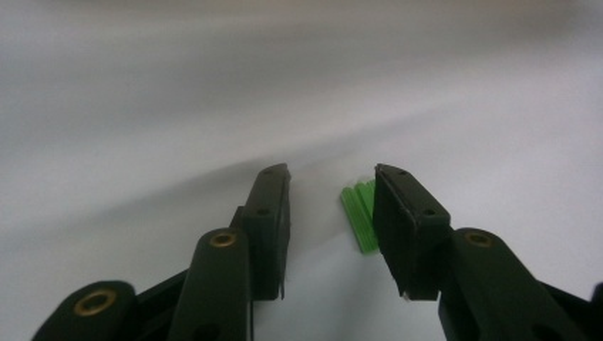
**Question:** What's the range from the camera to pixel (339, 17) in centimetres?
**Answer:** 16.2 cm

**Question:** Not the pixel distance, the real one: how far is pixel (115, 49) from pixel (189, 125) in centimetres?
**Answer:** 4.4 cm

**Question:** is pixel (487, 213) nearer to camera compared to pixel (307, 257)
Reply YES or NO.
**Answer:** NO

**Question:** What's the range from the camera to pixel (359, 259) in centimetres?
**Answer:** 11.4 cm

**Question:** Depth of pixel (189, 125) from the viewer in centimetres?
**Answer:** 11.7 cm

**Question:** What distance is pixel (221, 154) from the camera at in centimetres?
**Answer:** 11.6 cm

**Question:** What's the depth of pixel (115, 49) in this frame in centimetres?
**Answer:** 12.0 cm

